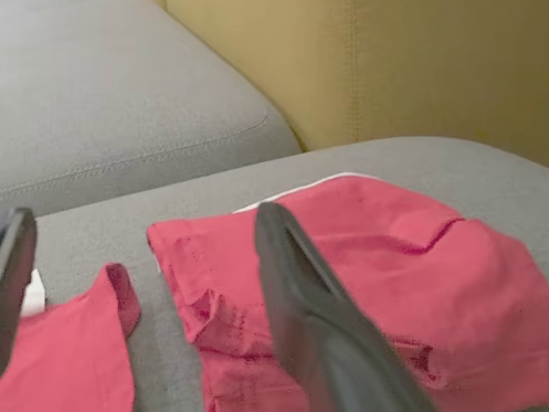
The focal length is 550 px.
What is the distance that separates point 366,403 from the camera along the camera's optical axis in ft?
0.233

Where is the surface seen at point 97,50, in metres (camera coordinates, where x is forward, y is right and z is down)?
(0.861, -0.290, -0.261)

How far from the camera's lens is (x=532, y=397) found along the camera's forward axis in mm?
233

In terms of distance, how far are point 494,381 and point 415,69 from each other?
41.0 cm

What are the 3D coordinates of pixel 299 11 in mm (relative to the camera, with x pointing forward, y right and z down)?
(605, 26, -211)

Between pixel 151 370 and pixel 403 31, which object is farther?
pixel 403 31

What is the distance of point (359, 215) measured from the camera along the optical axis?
0.321m

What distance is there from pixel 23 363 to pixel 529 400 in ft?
0.692

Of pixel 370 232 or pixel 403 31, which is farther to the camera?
pixel 403 31

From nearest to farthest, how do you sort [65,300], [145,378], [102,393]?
[102,393] < [145,378] < [65,300]

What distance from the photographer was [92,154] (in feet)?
1.875

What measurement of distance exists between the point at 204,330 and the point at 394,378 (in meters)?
0.157

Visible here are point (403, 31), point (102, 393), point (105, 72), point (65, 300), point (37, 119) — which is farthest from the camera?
point (105, 72)

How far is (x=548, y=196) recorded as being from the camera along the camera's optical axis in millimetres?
401

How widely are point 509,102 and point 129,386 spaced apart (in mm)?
537

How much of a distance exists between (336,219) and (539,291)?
96mm

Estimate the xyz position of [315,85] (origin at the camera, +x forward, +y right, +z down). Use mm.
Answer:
(625, 43, -134)

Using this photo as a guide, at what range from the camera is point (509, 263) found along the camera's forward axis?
0.266m

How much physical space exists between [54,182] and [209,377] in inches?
15.79

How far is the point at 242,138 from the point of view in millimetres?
621

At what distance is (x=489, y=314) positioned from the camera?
23.7 centimetres

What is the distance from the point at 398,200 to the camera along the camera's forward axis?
0.334 m
